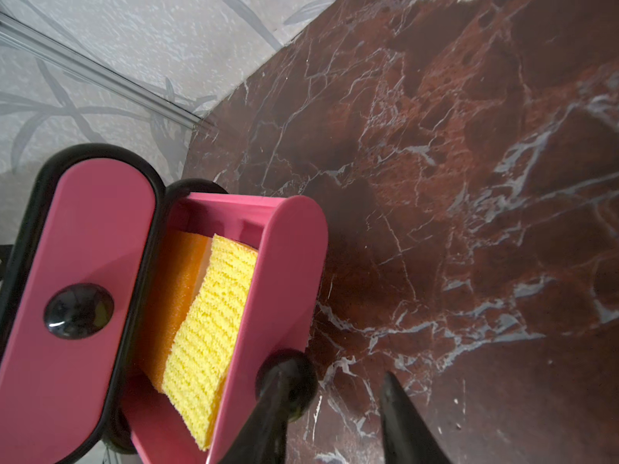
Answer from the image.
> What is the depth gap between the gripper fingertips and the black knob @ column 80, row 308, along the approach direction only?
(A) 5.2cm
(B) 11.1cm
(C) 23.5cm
A
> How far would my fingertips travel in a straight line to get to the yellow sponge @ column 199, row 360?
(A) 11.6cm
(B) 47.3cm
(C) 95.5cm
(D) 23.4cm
A
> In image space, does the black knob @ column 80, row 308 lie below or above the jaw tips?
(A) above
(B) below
A
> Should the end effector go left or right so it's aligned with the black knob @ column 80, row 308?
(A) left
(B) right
A
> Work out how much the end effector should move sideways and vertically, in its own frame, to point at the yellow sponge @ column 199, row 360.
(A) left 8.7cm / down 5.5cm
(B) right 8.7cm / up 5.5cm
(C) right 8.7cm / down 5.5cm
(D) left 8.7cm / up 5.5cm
A
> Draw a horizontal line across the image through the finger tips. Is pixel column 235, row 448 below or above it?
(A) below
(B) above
A
